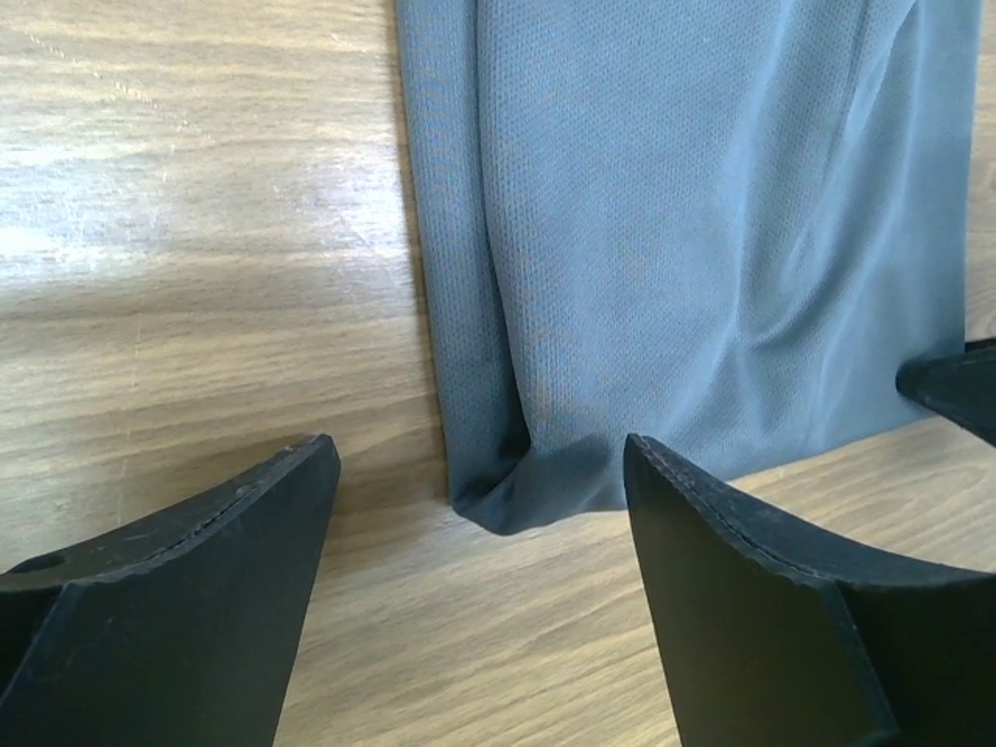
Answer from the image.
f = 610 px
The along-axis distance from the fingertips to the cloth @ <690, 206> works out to 7.6 centimetres.
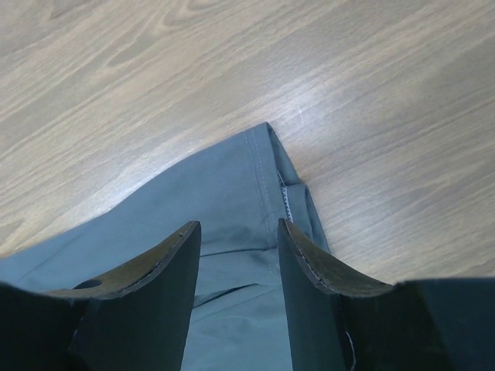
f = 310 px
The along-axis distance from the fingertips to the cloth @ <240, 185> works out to 8.0 centimetres.
